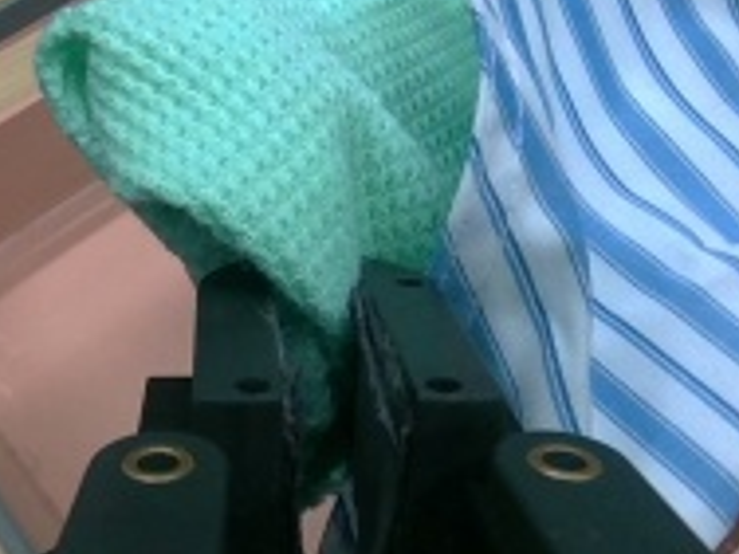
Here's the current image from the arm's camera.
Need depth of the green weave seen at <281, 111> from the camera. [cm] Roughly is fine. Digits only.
10
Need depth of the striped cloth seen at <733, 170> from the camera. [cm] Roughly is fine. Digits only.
12
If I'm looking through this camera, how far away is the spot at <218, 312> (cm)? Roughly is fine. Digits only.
10
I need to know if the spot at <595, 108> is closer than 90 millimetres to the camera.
no
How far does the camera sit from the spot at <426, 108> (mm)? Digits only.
118
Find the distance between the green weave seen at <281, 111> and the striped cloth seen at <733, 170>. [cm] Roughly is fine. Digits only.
6
